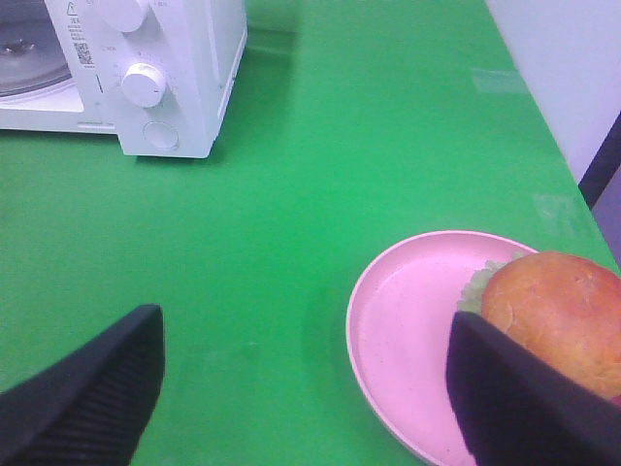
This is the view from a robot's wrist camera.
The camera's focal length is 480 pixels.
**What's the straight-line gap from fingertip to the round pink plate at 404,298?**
The fingertips are 30.7 centimeters from the round pink plate at 404,298.

